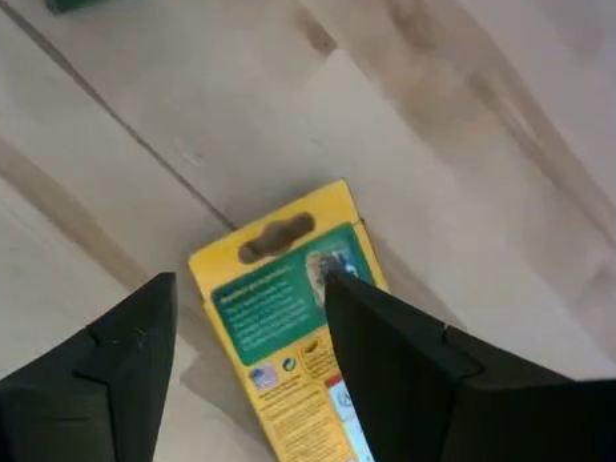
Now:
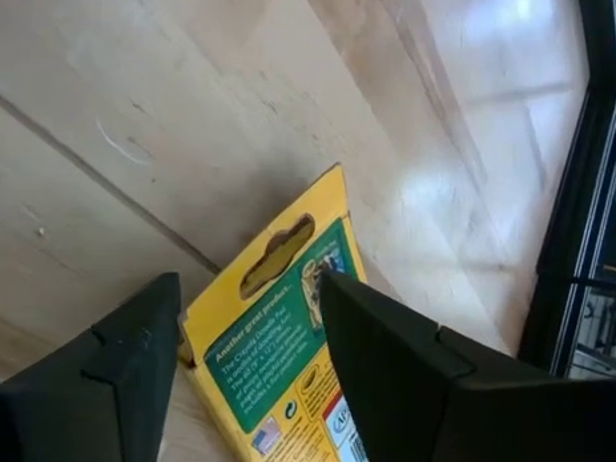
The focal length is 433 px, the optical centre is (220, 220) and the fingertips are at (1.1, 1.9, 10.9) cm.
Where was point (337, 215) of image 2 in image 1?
[345, 219]
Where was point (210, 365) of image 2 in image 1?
[216, 303]
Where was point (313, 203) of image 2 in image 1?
[314, 205]
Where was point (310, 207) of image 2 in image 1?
[311, 208]
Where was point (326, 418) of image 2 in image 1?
[329, 388]
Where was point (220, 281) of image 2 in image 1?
[219, 245]
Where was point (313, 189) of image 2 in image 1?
[313, 195]
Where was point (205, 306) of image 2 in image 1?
[208, 258]
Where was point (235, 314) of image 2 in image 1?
[236, 273]
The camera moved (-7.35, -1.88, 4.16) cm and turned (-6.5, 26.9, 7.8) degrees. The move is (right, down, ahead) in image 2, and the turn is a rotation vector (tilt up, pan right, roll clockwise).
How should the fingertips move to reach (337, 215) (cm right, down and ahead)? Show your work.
Same point in image 1: (345, 219)
Lens distortion: small
With the camera's turn undone = (345, 219) rotated by (6.5, -26.9, -7.8) degrees = (133, 167)
Disparity in x = 133 - 337 = -204 px
Pixels from centre = 133 - 220 = -87 px
Depth = (focal length × move right - pixels from centre × move ahead) / disparity = (433 × (-7.35) - (-87) × 4.16) / (-204) = (-3182.55 - (-361.92)) / (-204) = -2820.63 / (-204) = 13.8 cm
Right of the camera = (x - centre x) × depth / focal length = (337 - 220) × 13.8 / 433 = 3.7 cm
Down from the camera = (y - centre y) × depth / focal length = (215 - 220) × 13.8 / 433 = -0.2 cm
From the fingertips = (right, down, depth) - fingertips = (3.7, -0.2, 13.8) - (1.1, 1.9, 10.9) = (2.6, -2.1, 2.9) cm
Between the fingers? no
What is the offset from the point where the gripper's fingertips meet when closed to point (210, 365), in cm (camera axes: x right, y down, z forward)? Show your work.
Same point in image 1: (216, 303)
Lens distortion: small
With the camera's turn undone = (216, 303) rotated by (6.5, -26.9, -7.8) degrees = (8, 274)
Disparity in x = 8 - 210 = -202 px
Pixels from centre = 8 - 220 = -212 px
Depth = (focal length × move right - pixels from centre × move ahead) / disparity = (433 × (-7.35) - (-212) × 4.16) / (-202) = (-3182.55 - (-881.92)) / (-202) = -2300.63 / (-202) = 11.4 cm
Right of the camera = (x - centre x) × depth / focal length = (210 - 220) × 11.4 / 433 = -0.3 cm
Down from the camera = (y - centre y) × depth / focal length = (365 - 220) × 11.4 / 433 = 3.8 cm
From the fingertips = (right, down, depth) - fingertips = (-0.3, 3.8, 11.4) - (1.1, 1.9, 10.9) = (-1.4, 1.9, 0.5) cm
Between the fingers? no
